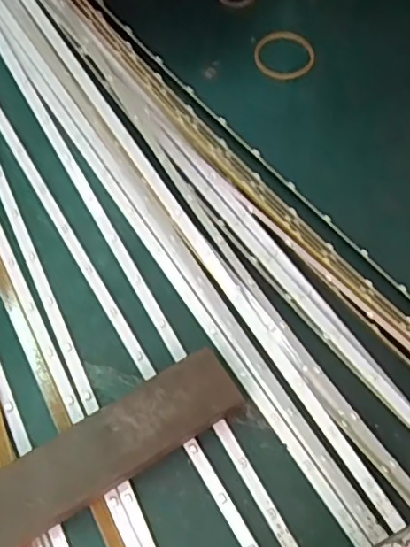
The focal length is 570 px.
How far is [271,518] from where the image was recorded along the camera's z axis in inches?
9.08

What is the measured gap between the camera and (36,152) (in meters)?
0.32

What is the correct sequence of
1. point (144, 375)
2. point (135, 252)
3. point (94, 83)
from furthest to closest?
point (94, 83), point (135, 252), point (144, 375)

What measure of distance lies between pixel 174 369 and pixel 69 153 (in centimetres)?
13.2

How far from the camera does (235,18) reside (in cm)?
34.4

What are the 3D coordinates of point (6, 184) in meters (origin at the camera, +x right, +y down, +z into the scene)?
(-0.097, -0.041, 0.313)

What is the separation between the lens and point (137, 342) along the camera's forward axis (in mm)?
270

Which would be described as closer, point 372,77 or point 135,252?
point 135,252

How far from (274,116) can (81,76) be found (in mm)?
101

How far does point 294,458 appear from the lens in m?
0.24

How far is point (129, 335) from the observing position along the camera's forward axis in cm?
27.2

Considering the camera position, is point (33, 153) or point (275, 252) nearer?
point (275, 252)

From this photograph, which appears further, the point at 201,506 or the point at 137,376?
the point at 137,376

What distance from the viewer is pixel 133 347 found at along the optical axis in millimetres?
270

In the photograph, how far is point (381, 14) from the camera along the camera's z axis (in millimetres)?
344

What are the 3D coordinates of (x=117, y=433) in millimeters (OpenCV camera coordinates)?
(-36, 67, 235)

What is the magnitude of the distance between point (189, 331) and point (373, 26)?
0.21 metres

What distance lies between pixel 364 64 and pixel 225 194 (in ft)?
0.39

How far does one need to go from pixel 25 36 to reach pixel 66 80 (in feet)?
0.13

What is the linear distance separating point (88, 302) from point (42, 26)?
16.0 cm

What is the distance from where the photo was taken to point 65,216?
30.1 centimetres

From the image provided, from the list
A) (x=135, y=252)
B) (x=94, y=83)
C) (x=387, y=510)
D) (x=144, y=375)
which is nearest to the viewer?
(x=387, y=510)

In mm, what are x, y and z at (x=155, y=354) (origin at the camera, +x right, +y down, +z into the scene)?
(-22, 39, 265)
